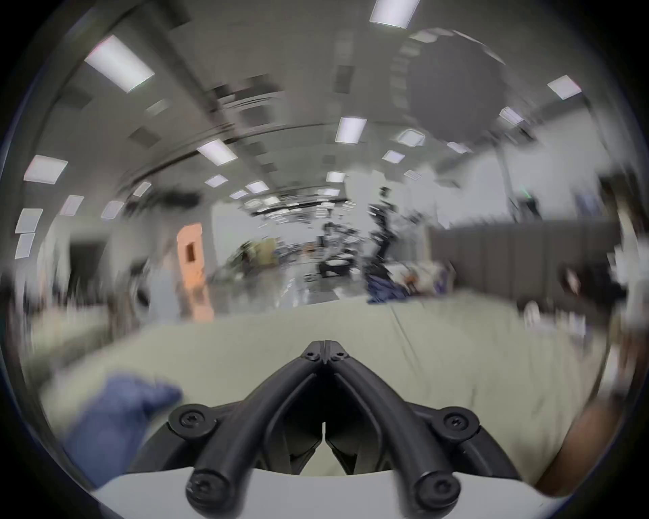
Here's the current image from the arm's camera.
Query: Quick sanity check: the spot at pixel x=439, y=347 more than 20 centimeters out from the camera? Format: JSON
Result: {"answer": true}
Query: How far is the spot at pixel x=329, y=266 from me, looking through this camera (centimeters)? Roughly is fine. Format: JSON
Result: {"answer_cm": 425}
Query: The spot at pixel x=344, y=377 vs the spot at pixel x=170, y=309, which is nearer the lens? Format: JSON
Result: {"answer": "spot at pixel x=344, y=377"}
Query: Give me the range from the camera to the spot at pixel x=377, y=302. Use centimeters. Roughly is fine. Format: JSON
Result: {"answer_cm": 95}
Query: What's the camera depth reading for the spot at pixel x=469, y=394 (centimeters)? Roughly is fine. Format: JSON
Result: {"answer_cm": 26}
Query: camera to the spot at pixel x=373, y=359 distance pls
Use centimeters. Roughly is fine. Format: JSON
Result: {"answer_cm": 48}
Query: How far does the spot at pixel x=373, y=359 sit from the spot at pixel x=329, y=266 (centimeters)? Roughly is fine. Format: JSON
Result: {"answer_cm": 377}
